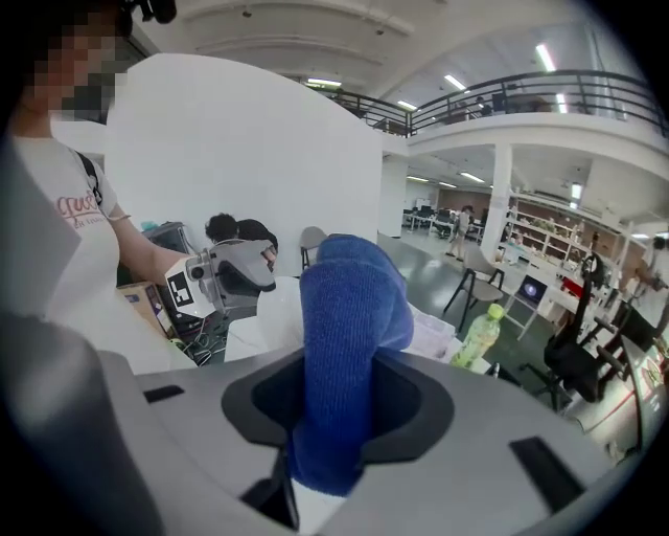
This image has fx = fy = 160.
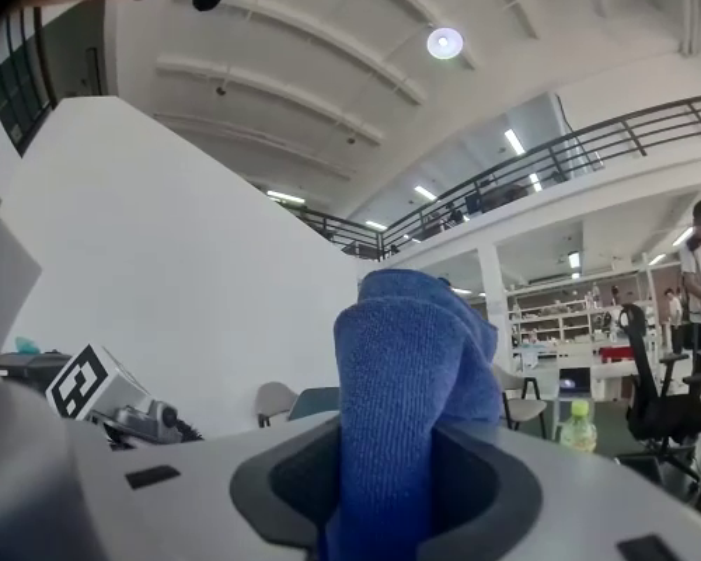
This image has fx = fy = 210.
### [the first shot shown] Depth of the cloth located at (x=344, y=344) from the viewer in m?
0.08 m

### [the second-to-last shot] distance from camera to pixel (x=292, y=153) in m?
1.52 m

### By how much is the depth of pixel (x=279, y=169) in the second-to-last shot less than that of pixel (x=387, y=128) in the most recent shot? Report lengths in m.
3.39 m

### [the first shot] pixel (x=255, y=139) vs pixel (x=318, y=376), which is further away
pixel (x=255, y=139)

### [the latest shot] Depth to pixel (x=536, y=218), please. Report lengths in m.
2.14 m

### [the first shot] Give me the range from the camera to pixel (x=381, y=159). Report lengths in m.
1.89 m

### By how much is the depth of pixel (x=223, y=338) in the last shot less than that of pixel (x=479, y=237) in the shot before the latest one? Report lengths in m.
3.62 m

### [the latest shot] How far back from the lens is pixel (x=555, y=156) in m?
1.97 m

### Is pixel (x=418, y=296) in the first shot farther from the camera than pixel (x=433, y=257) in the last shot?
no

